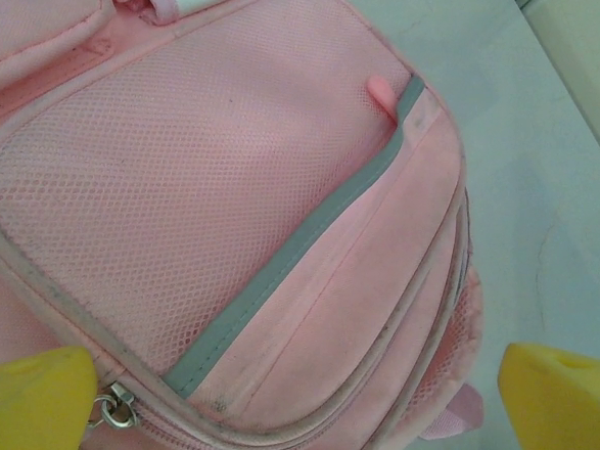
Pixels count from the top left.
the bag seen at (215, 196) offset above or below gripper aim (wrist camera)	Up: 1.4 centimeters
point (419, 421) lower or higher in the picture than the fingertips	Lower
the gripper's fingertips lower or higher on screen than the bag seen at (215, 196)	Lower
